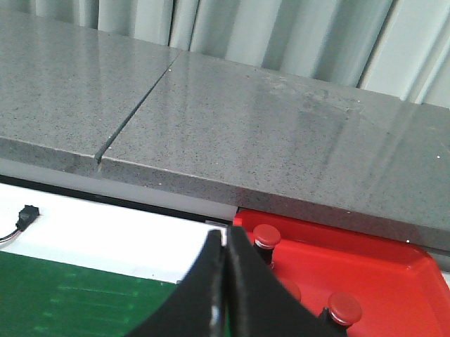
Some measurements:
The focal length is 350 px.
Prompt: The red button near (346, 312) sits on which side of the fingers, left or right?
Response: Right for the red button near (346, 312).

Prompt: how far do the fingers have to go forward to get to the red button near (346, 312)
[inches]
Response: Roughly 8.2 inches ahead of the tips.

Prompt: vertical gripper-frame offset to the red button near (346, 312), in inches?
Response: 8.8 inches down.

